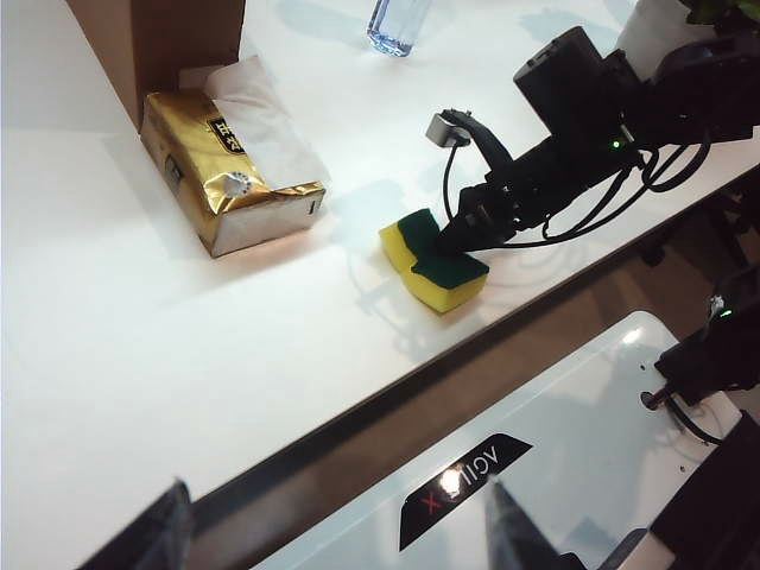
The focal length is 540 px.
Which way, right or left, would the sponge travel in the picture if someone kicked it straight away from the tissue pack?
right

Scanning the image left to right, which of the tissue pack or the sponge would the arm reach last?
the sponge

